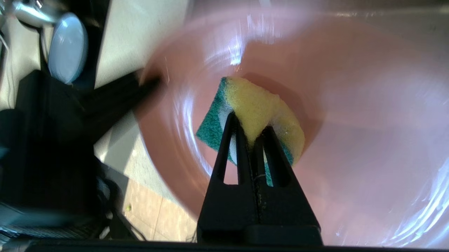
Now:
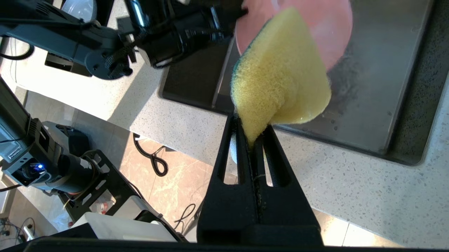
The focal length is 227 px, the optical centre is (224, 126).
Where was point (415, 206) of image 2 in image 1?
out of view
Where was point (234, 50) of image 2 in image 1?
hidden
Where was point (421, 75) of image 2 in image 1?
out of view
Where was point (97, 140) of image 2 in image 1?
hidden
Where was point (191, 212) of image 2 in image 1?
hidden
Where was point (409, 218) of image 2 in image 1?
out of view
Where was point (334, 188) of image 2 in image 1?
out of view
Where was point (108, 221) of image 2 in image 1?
out of view
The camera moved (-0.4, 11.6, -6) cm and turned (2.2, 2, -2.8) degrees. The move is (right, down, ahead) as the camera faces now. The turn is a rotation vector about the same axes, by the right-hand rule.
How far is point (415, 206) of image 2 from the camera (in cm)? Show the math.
Same point in image 1: out of view, so can't triangulate
Estimated depth ≈ 28.7 cm
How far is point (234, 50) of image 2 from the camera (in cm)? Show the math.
Same point in image 1: hidden, so can't triangulate
Estimated depth ≈ 68.8 cm
